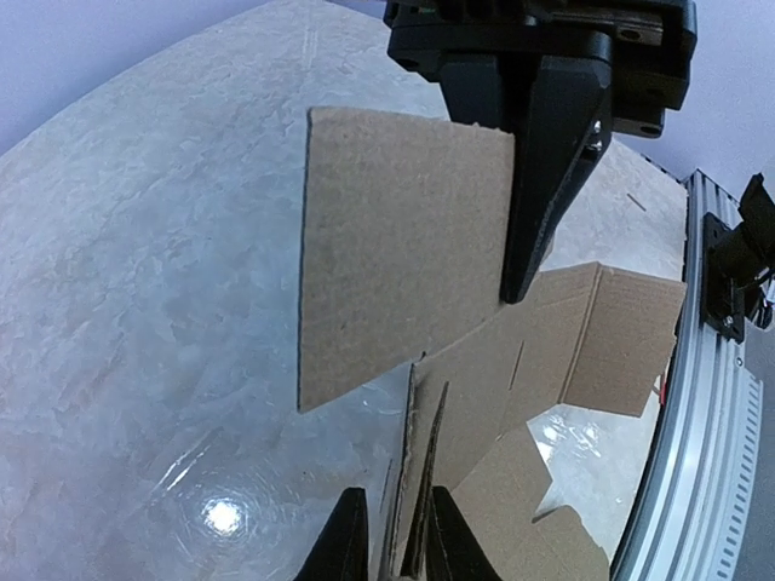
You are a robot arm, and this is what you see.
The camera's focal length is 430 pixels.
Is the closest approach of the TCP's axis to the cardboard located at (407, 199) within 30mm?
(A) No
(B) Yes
A
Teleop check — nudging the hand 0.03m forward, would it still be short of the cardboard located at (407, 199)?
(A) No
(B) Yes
A
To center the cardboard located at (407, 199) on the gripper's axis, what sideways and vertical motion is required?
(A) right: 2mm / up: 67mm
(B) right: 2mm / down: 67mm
A
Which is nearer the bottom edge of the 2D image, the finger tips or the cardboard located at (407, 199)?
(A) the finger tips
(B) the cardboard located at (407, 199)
A
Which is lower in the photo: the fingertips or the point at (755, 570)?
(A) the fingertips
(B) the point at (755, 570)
B
